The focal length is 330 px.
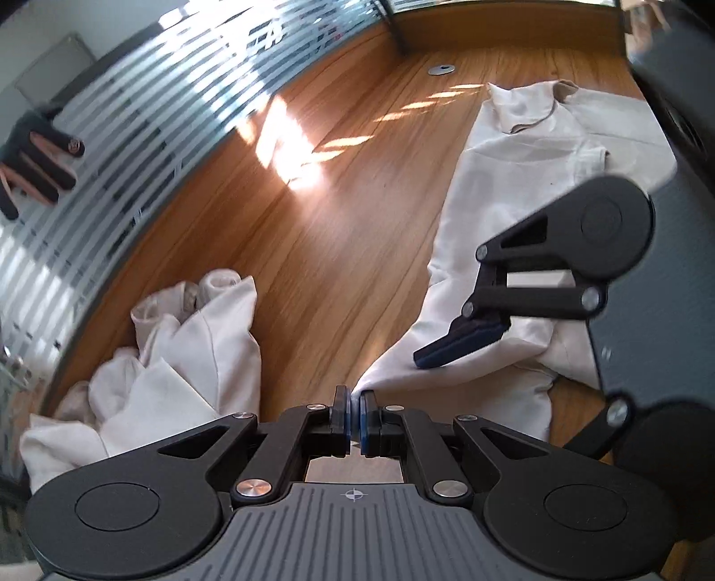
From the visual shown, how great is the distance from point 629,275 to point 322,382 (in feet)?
0.821

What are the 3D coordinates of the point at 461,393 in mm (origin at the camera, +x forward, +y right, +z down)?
(211, 71, 56)

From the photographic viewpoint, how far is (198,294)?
0.360m

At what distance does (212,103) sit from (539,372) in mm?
492

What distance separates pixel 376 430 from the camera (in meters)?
0.101

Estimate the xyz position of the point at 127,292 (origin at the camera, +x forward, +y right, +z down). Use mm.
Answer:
(338, -272, -20)

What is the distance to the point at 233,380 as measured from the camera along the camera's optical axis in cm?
26.1

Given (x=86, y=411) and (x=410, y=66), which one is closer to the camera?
(x=86, y=411)

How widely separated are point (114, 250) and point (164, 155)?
5.25 inches

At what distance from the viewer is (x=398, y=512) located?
53 millimetres

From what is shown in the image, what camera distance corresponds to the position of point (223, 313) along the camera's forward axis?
314 millimetres

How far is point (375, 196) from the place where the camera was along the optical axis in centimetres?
40.3

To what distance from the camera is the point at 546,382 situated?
204 mm

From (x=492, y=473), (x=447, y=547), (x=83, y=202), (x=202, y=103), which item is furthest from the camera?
(x=202, y=103)

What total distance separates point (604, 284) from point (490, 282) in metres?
0.071

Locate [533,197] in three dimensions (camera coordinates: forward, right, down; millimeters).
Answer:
(296, 184, -114)

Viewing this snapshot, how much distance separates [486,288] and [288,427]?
4.69 inches

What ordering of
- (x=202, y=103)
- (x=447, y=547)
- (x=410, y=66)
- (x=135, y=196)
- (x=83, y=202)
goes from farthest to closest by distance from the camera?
(x=410, y=66) → (x=202, y=103) → (x=135, y=196) → (x=83, y=202) → (x=447, y=547)

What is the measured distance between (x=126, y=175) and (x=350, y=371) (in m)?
0.339

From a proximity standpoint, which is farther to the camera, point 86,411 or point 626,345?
point 86,411

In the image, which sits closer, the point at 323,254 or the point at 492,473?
the point at 492,473

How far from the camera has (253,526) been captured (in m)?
0.048

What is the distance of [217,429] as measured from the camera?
0.282 ft
